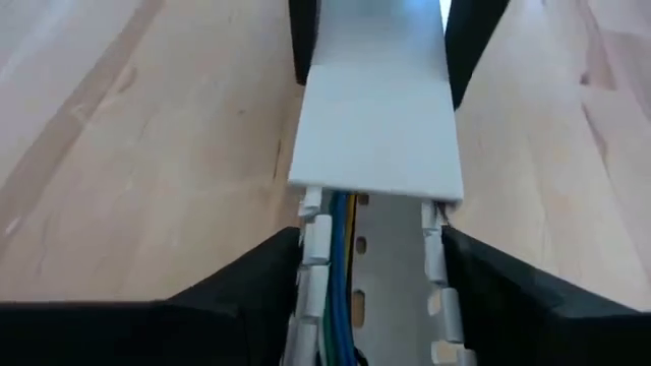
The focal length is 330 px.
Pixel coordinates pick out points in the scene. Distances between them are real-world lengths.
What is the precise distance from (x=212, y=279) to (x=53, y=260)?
88 mm

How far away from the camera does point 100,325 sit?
0.037m

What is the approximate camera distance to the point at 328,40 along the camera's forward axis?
124 millimetres

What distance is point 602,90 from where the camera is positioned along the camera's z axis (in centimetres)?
21.9

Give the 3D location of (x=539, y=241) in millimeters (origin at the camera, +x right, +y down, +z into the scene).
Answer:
(99, 26, 153)

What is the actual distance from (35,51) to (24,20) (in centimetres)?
2.4

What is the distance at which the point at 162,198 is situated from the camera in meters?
0.133

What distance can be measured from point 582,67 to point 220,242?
0.264 m

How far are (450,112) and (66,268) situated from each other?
14.4cm

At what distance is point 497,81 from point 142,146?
20.4cm

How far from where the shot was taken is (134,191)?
0.133m

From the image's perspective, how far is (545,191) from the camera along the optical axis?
0.168 metres

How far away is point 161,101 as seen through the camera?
15.7cm

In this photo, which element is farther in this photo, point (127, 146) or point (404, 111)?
point (127, 146)

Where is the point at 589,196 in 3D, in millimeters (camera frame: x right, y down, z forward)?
(137, 5, 171)

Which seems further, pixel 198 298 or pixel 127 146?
pixel 127 146

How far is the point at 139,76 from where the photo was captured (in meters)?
0.162

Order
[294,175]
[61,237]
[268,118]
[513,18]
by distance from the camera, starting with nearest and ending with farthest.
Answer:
[294,175] → [61,237] → [268,118] → [513,18]

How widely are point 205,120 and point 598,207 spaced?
7.98 inches

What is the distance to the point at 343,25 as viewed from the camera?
0.422 ft

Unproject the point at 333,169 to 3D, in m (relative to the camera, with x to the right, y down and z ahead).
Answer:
(0.001, -0.005, 0.098)

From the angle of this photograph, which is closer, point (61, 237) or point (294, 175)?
point (294, 175)

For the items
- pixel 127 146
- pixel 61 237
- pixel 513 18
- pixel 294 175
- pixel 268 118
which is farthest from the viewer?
pixel 513 18
